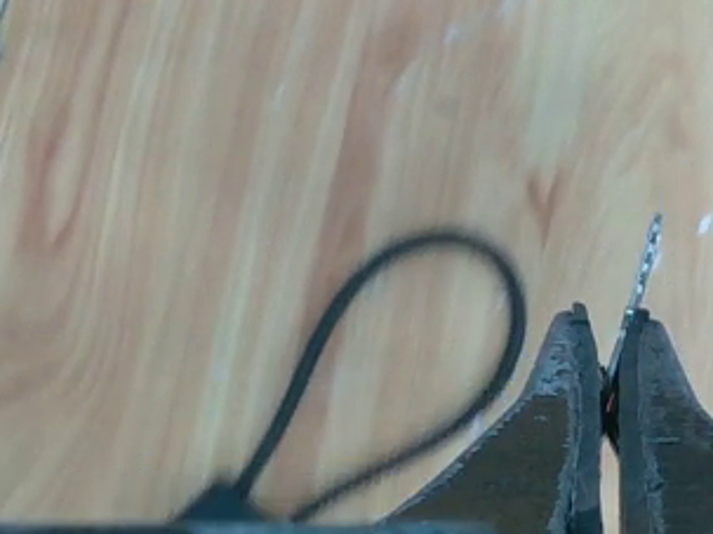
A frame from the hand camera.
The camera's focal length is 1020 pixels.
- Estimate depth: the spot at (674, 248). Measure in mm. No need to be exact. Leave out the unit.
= 334
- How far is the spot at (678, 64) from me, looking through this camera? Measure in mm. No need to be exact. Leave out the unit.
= 344
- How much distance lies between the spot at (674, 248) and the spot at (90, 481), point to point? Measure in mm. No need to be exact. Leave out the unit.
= 200
